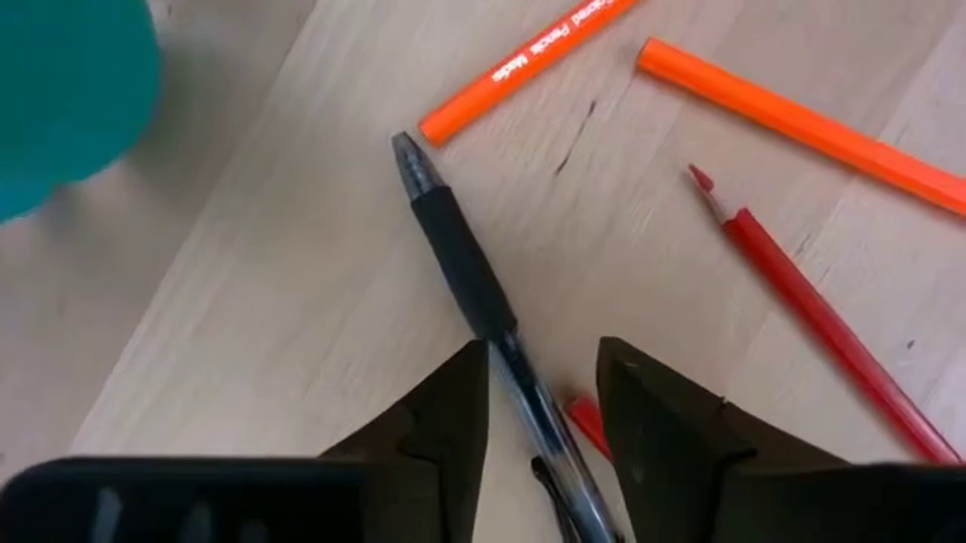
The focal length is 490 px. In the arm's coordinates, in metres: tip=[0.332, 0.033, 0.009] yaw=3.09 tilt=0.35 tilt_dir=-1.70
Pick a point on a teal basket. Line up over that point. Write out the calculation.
Teal basket: pixel (79, 44)
Where the gripper would land: (527, 354)
Error right in the image ≈ -0.083 m
Error up in the image ≈ 0.062 m
Image right, in the arm's axes = (cos(yaw), sin(yaw)) = (cos(3.09), sin(3.09)) = (-0.999, 0.052)
Image up, in the arm's axes = (-sin(yaw), cos(yaw)) = (-0.052, -0.999)
Move = error right * image right + error up * image up = -0.083 * (-0.999, 0.052) + 0.062 * (-0.052, -0.999) = (0.080, -0.066) m
New position = tip + move = (0.332, 0.033) + (0.080, -0.066) = (0.412, -0.033) m
Length of the move = sqrt(0.080^2 + (-0.066)^2) = 0.104 m
Already lined up (within 0.02 m)? 0.104 >= 0.02, so no
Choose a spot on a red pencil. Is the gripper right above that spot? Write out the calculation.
Red pencil: pixel (861, 367)
Where the gripper would land: (527, 354)
Error right in the image ≈ 0.085 m
Error up in the image ≈ -0.004 m
Image right, in the arm's axes = (cos(yaw), sin(yaw)) = (cos(3.09), sin(3.09)) = (-0.999, 0.052)
Image up, in the arm's axes = (-sin(yaw), cos(yaw)) = (-0.052, -0.999)
Move = error right * image right + error up * image up = 0.085 * (-0.999, 0.052) + (-0.004) * (-0.052, -0.999) = (-0.085, 0.008) m
New position = tip + move = (0.332, 0.033) + (-0.085, 0.008) = (0.247, 0.041) m
Length of the move = sqrt((-0.085)^2 + 0.008^2) = 0.085 m
Lined up (within 0.02 m)? 0.085 >= 0.02, so no
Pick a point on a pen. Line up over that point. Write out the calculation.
Pen: pixel (471, 278)
Where the gripper would land: (527, 354)
Error right in the image ≈ -0.013 m
Error up in the image ≈ 0.019 m
Image right, in the arm's axes = (cos(yaw), sin(yaw)) = (cos(3.09), sin(3.09)) = (-0.999, 0.052)
Image up, in the arm's axes = (-sin(yaw), cos(yaw)) = (-0.052, -0.999)
Move = error right * image right + error up * image up = -0.013 * (-0.999, 0.052) + 0.019 * (-0.052, -0.999) = (0.012, -0.020) m
New position = tip + move = (0.332, 0.033) + (0.012, -0.020) = (0.344, 0.013) m
Length of the move = sqrt(0.012^2 + (-0.020)^2) = 0.023 m
Already lined up (within 0.02 m)? 0.023 >= 0.02, so no
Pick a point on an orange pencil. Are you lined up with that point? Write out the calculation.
Orange pencil: pixel (498, 85)
Where the gripper would land: (527, 354)
Error right in the image ≈ -0.006 m
Error up in the image ≈ 0.066 m
Image right, in the arm's axes = (cos(yaw), sin(yaw)) = (cos(3.09), sin(3.09)) = (-0.999, 0.052)
Image up, in the arm's axes = (-sin(yaw), cos(yaw)) = (-0.052, -0.999)
Move = error right * image right + error up * image up = -0.006 * (-0.999, 0.052) + 0.066 * (-0.052, -0.999) = (0.003, -0.066) m
New position = tip + move = (0.332, 0.033) + (0.003, -0.066) = (0.335, -0.033) m
Length of the move = sqrt(0.003^2 + (-0.066)^2) = 0.066 m
Lined up (within 0.02 m)? 0.066 >= 0.02, so no
